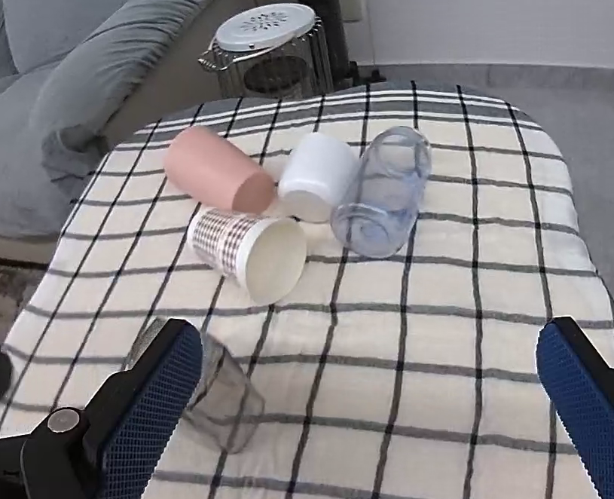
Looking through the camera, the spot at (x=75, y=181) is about 0.656 meters away.
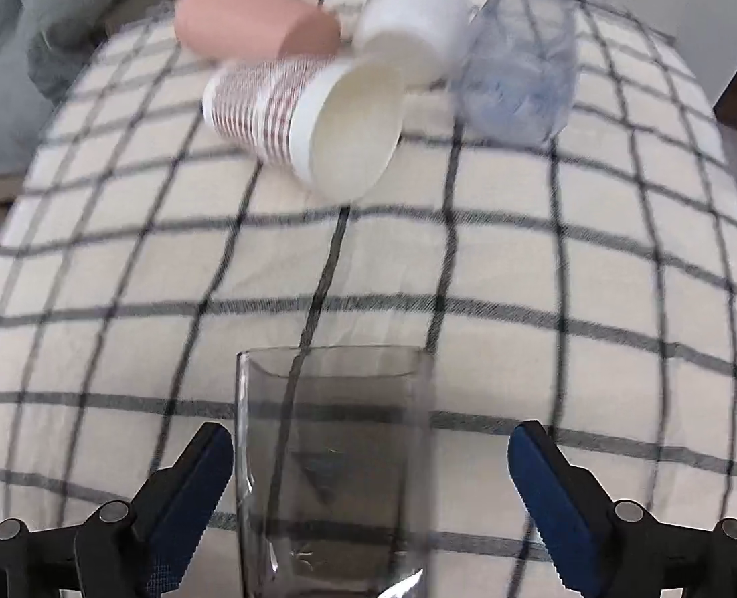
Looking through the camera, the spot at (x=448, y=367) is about 0.173 meters away.
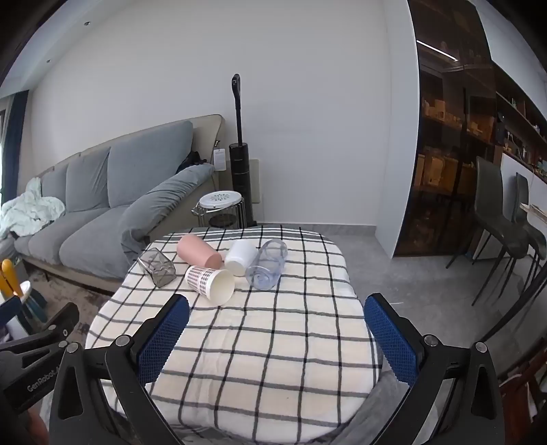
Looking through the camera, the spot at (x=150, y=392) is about 0.213 meters away.
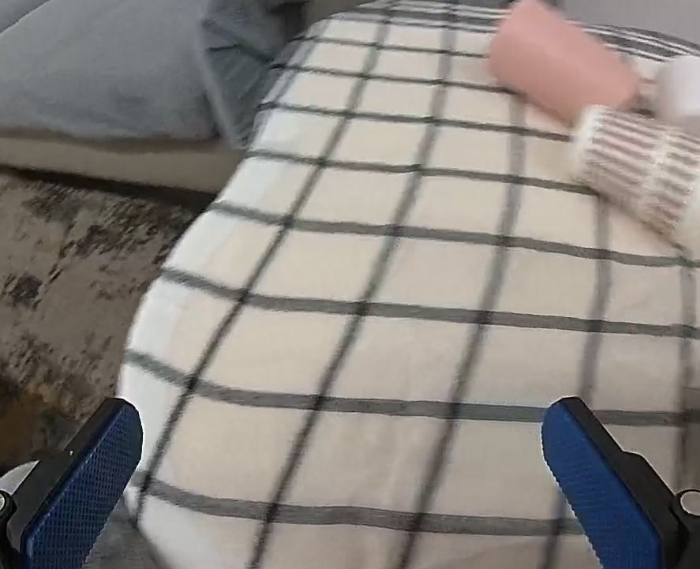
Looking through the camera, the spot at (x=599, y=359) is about 0.213 meters away.
